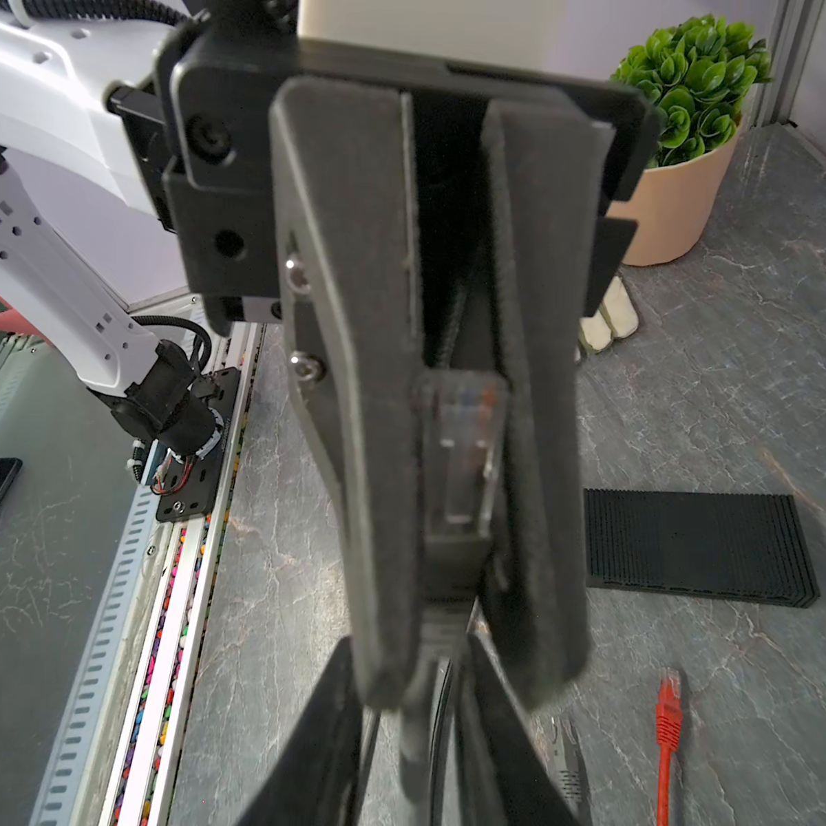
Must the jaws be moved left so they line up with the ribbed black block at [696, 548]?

No

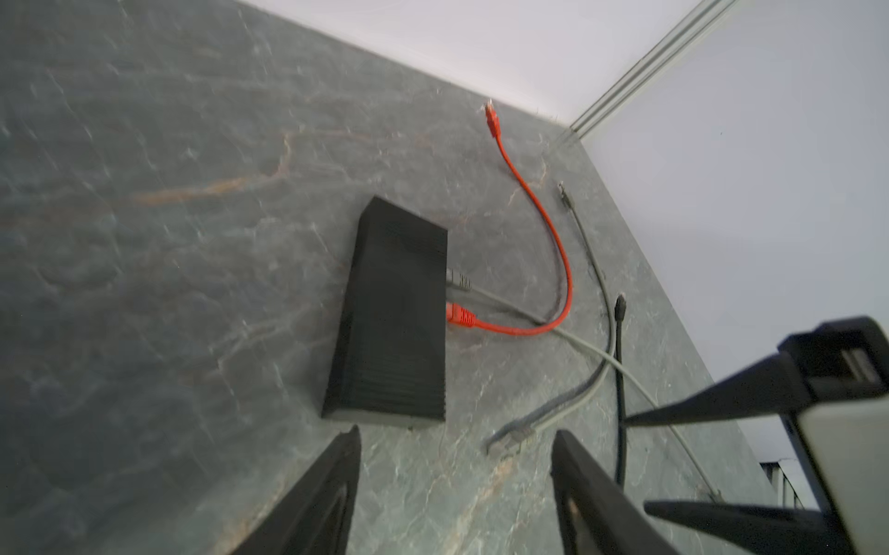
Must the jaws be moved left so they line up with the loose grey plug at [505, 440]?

No

